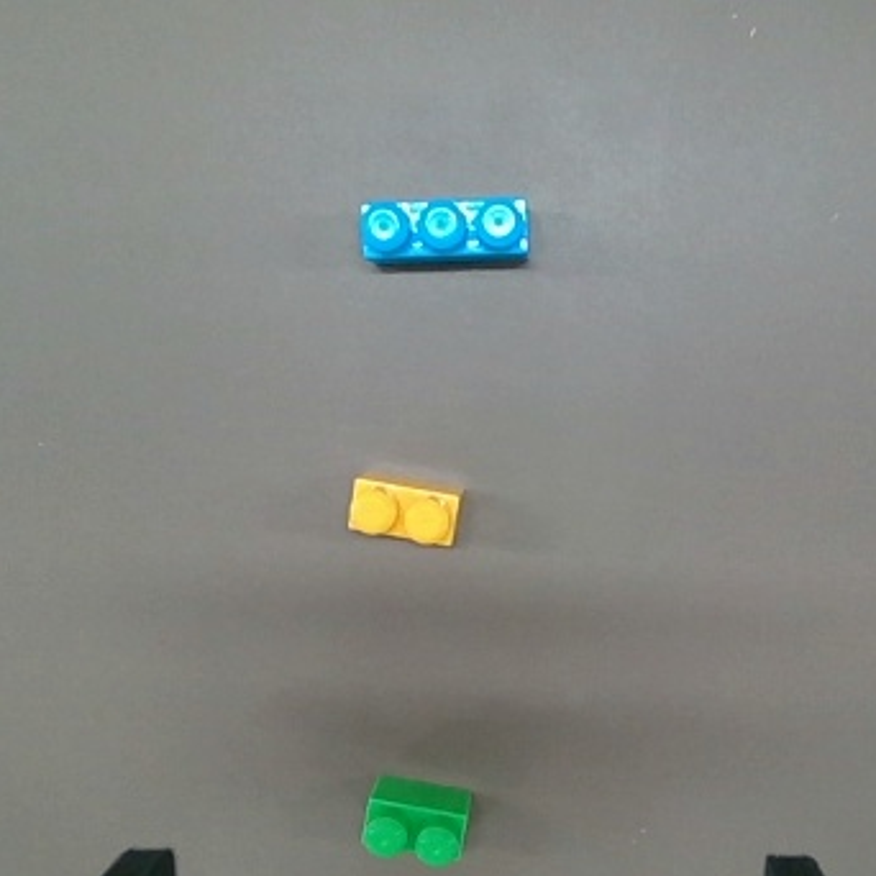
the green two-stud brick near 421,823 observed depth: 612 mm.
the green two-stud brick near 421,823_width: 62 mm.
the yellow block camera range: 580 mm.
Euclidean distance the green two-stud brick near 421,823 to the blue three-stud brick near 444,226: 357 mm.
